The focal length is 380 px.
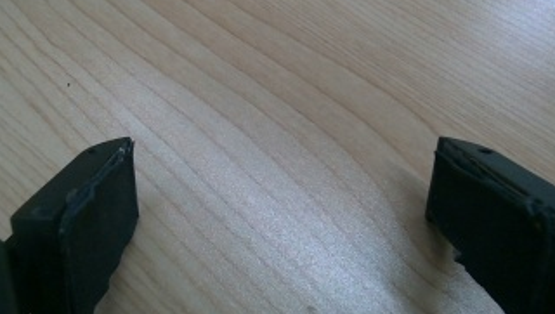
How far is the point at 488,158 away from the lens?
0.081m

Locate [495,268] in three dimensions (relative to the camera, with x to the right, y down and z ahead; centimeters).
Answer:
(4.1, 2.1, 7.5)

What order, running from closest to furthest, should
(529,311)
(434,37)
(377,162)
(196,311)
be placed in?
(529,311)
(196,311)
(377,162)
(434,37)

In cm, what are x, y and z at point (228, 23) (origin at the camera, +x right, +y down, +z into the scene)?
(-1.8, -4.9, 13.4)

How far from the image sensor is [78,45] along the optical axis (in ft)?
0.414

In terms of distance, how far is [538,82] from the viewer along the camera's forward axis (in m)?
0.129

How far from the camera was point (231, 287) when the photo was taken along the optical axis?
95 mm

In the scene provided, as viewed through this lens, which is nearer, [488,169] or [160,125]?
[488,169]

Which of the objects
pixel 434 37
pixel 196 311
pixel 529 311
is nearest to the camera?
pixel 529 311

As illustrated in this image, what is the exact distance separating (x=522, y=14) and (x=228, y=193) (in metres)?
0.127

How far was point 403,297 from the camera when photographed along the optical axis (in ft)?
0.319

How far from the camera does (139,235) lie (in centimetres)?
10.0

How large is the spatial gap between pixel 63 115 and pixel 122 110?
0.019 m

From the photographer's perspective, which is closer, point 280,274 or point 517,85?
point 280,274

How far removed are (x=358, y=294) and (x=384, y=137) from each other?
46 millimetres

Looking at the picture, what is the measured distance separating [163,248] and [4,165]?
0.056 m

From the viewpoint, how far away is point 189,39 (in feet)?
0.425

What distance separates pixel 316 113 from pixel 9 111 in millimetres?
98

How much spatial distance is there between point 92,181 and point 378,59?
0.331 feet

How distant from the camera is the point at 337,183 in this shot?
0.109 m

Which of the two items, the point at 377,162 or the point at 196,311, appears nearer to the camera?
the point at 196,311

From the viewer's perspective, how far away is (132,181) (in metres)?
0.086

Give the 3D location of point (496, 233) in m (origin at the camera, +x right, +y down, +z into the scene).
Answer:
(0.041, 0.014, 0.074)
